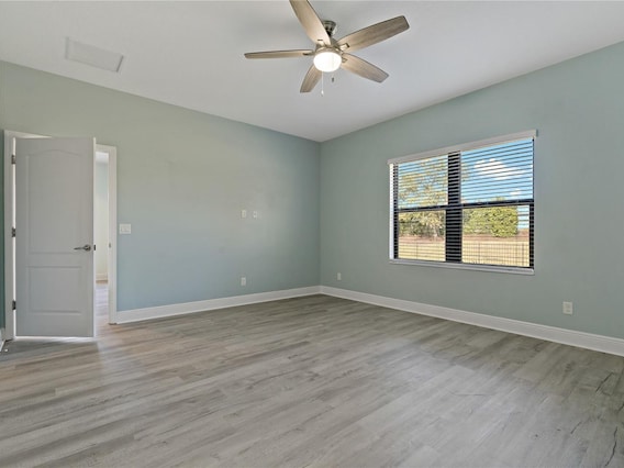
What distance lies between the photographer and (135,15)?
8.86 ft

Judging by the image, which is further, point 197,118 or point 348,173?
point 348,173

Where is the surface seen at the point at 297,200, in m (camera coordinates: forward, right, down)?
(6.01, -0.27, -0.63)

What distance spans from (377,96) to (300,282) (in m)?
3.44

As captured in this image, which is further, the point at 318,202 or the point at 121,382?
the point at 318,202

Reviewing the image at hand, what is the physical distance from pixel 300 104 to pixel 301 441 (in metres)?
4.00

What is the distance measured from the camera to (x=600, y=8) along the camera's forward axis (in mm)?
2547

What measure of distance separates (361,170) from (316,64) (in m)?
2.91

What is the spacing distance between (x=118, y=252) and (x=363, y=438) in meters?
3.73

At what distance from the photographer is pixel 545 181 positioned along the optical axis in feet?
11.5

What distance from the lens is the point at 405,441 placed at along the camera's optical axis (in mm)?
1767

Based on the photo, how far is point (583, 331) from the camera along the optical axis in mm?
3215

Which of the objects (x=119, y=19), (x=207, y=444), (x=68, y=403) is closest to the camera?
(x=207, y=444)

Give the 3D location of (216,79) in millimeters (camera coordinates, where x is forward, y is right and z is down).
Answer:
(3762, -1102, -1794)

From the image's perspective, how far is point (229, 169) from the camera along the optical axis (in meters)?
5.12

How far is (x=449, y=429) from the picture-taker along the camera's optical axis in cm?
188

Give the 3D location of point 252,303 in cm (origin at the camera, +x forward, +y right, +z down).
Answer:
(528, -97, 114)

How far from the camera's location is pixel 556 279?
3.41 meters

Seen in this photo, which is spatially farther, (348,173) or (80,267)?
(348,173)

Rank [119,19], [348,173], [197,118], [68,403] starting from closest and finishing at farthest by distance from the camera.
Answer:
1. [68,403]
2. [119,19]
3. [197,118]
4. [348,173]

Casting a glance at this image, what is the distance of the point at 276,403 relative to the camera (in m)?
2.17

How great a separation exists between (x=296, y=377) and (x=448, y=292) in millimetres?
2664

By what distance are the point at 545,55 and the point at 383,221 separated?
2.79m
